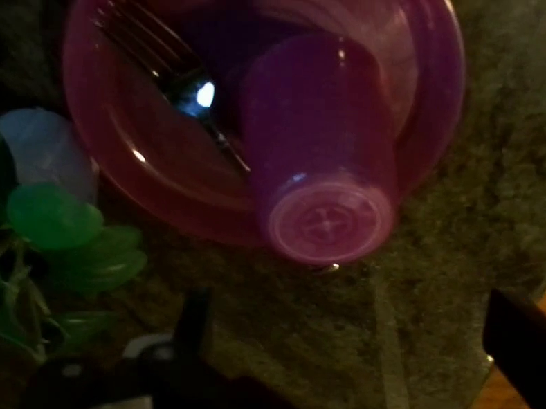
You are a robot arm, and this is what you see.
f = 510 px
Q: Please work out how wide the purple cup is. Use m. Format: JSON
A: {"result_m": 0.061}
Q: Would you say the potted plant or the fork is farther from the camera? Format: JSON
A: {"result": "fork"}
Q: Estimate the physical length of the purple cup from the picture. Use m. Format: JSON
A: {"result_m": 0.102}
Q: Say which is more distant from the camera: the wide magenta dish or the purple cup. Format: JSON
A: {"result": "wide magenta dish"}
